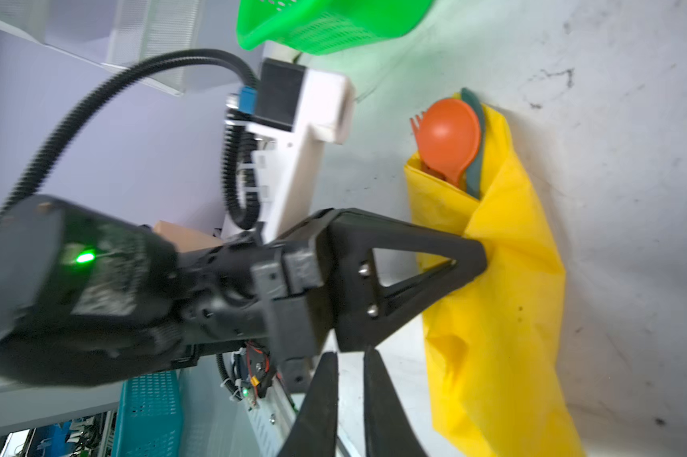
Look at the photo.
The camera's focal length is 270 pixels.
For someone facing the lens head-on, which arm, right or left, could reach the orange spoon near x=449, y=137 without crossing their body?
Left.

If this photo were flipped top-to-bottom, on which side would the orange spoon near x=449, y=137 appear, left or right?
Right.

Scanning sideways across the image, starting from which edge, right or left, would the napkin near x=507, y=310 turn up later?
Left.

